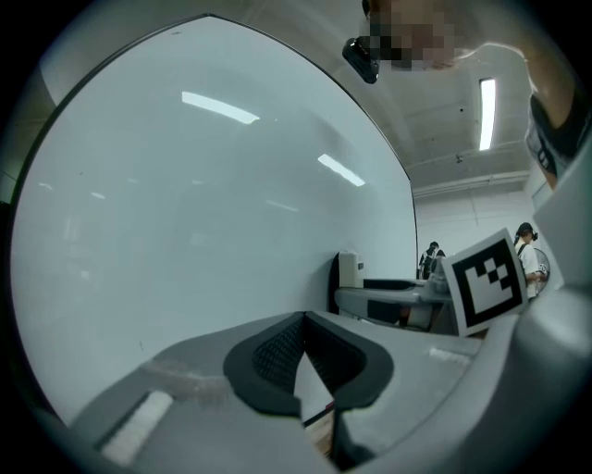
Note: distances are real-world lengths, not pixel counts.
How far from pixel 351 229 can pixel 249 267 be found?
193mm

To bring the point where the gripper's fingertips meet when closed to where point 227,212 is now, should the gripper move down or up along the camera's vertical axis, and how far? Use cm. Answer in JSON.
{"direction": "up", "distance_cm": 7.9}

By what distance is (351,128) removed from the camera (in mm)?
306

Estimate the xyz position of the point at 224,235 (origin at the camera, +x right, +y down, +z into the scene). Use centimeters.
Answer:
(-7.2, -0.2, 12.5)

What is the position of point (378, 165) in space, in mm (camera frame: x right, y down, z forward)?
(256, -233, 381)

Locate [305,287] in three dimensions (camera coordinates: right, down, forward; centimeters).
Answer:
(1.0, 6.7, 18.1)

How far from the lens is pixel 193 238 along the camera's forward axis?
108mm

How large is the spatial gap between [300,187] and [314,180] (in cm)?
3.5

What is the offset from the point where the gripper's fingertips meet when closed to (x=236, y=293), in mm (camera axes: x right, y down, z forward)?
(-71, 3, 19)

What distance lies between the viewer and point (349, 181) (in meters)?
0.263

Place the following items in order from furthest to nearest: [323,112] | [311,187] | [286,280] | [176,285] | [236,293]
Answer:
[323,112] → [311,187] → [286,280] → [236,293] → [176,285]

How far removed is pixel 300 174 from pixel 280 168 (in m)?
0.032

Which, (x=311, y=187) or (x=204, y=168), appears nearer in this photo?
(x=204, y=168)

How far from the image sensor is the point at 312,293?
0.187m

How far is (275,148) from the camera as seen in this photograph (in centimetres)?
16.5

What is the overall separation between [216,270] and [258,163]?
12.7cm

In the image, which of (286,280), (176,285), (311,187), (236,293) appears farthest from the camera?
(311,187)

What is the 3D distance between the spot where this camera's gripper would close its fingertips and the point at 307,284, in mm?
74

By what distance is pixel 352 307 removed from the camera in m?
0.146

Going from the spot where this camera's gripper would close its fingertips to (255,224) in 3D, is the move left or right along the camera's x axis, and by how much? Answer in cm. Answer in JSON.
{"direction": "left", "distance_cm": 5.4}

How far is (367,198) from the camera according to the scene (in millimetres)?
305

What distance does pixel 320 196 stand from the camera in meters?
0.210

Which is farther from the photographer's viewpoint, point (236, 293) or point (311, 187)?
point (311, 187)

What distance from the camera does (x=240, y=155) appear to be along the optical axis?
137mm

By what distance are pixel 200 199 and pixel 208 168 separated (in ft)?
0.109

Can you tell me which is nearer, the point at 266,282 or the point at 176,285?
the point at 176,285

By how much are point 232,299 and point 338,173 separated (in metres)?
0.259
